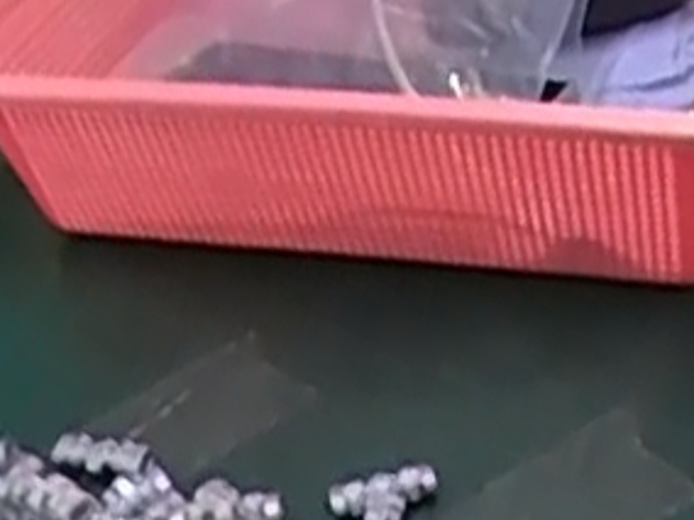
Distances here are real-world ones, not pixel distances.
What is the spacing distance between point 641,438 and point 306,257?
143 mm

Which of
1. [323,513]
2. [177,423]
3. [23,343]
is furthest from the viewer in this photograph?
[23,343]

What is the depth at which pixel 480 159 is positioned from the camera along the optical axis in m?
0.457

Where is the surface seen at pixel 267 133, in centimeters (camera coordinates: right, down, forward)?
(-2.4, -3.9, 48.3)

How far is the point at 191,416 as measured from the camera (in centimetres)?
47.4

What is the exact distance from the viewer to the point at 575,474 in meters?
0.435

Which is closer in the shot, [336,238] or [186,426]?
[186,426]

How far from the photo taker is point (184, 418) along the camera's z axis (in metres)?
0.474

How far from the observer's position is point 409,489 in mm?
428

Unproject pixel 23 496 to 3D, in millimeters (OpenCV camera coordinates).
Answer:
(-89, 65, 438)

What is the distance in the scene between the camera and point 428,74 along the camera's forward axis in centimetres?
52.7

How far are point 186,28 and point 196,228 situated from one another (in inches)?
4.74

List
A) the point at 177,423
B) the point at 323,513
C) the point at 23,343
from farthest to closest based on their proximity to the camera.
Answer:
the point at 23,343 → the point at 177,423 → the point at 323,513

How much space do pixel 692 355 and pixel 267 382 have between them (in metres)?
0.130

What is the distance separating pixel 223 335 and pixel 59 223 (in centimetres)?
8.4

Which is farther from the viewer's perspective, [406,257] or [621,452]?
[406,257]

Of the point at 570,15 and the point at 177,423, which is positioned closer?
the point at 177,423

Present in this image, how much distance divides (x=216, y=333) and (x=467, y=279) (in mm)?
84

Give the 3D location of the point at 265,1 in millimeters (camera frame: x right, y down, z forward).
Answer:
(-31, -100, 606)

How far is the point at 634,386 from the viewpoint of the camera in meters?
0.457

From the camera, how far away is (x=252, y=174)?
502 millimetres

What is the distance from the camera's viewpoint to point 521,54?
536mm

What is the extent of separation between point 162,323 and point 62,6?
0.460 feet
